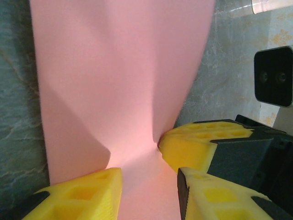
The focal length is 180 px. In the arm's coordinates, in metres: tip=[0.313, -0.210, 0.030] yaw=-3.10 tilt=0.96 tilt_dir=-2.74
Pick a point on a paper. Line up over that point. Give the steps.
Paper: pixel (119, 68)
Going straight down, the gripper lands at: (122, 168)
Offset right in the picture ≈ -0.002 m
Offset up in the picture ≈ 0.055 m
Picture right, in the arm's axes = (cos(yaw), sin(yaw)) = (cos(-3.10), sin(-3.10)) = (-0.999, -0.042)
Picture up, in the arm's axes = (-sin(yaw), cos(yaw)) = (0.042, -0.999)
Move = offset right × picture right + offset up × picture up = -0.002 × (-0.999, -0.042) + 0.055 × (0.042, -0.999) = (0.004, -0.055) m
Target = tip + move = (0.313, -0.210) + (0.004, -0.055) = (0.317, -0.265) m
Length of the move = √(0.004² + (-0.055)²) = 0.055 m
Lined up before moving (within 0.02 m)? 0.055 ≥ 0.02, so no
